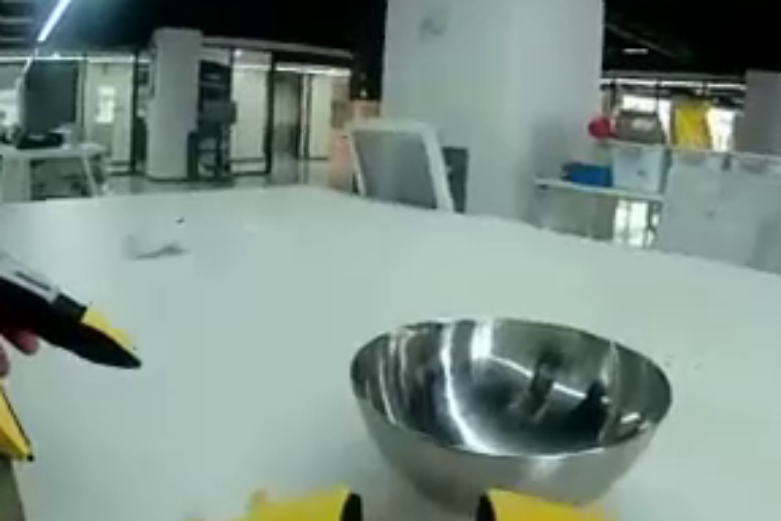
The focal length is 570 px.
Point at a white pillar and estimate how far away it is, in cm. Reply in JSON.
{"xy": [492, 55], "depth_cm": 319.6}
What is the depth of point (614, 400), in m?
0.347
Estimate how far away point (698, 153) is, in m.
2.325
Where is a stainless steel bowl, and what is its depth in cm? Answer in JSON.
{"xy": [530, 408], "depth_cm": 37.4}
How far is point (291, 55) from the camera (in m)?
6.317
